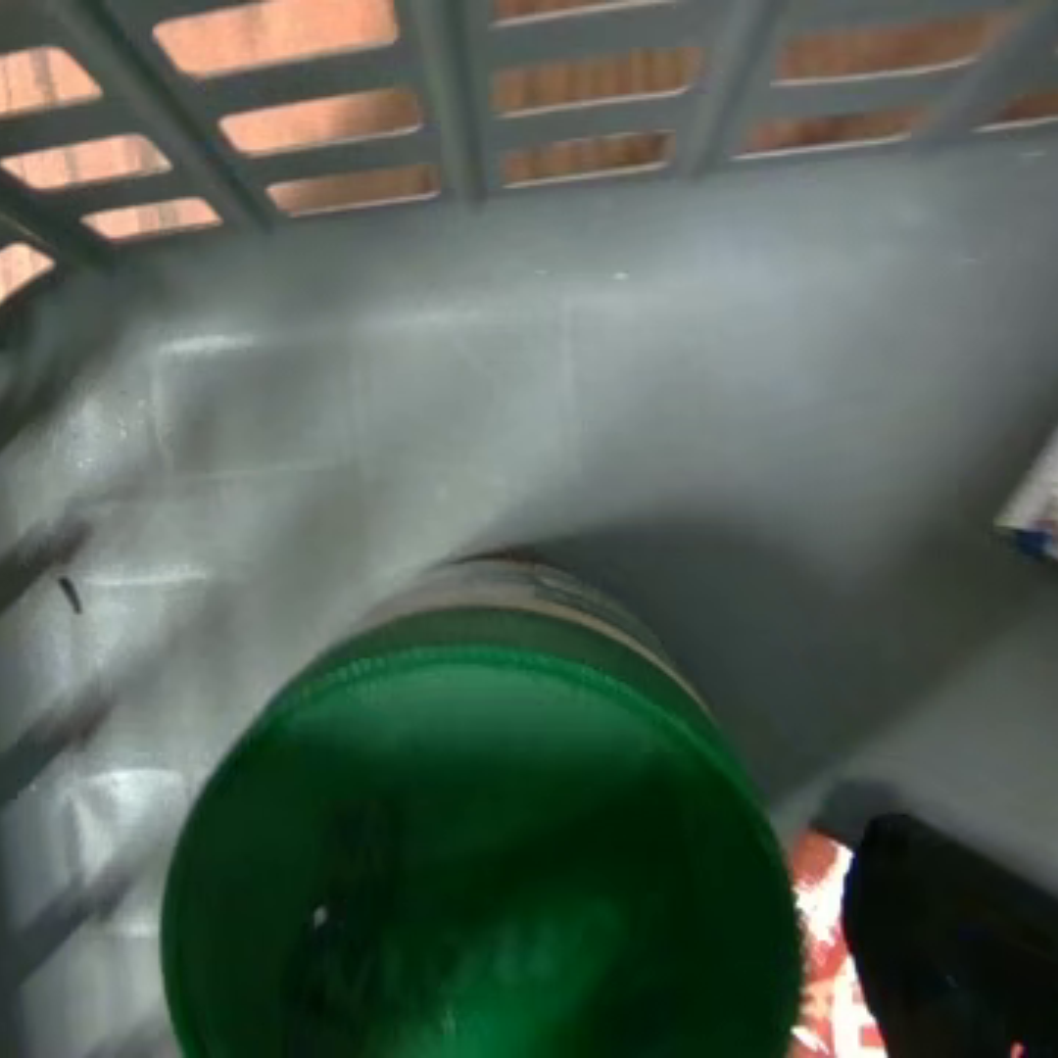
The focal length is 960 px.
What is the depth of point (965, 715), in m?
0.167
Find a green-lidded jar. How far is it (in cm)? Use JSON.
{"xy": [483, 880], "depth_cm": 9.5}
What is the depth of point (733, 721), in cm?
17.3
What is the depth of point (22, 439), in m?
0.183
